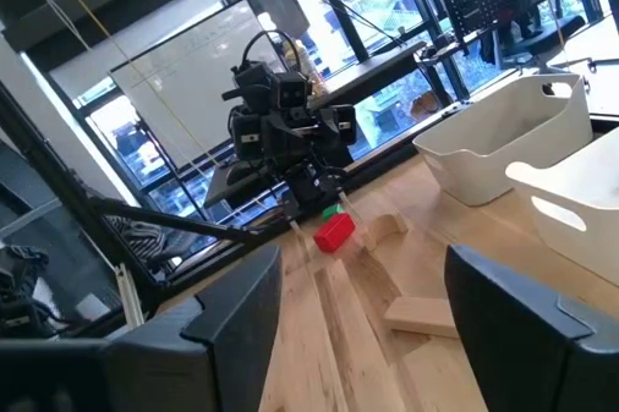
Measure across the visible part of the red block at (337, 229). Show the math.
True span ≈ 6.7 cm
Edge pixels: (319, 248), (350, 217)
Apparent span = √((350 − 319)² + (248 − 217)²) = 44 px
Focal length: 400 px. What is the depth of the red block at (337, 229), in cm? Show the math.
Distance = focal length × true span ÷ apparent span = 400 × 6.7 ÷ 44 = 60.9 cm
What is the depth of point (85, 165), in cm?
320.1
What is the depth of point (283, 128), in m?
0.557
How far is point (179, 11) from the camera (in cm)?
307.8
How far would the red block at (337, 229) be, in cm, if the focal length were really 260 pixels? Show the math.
Distance = focal length × true span ÷ apparent span = 260 × 6.7 ÷ 44 = 39.6 cm
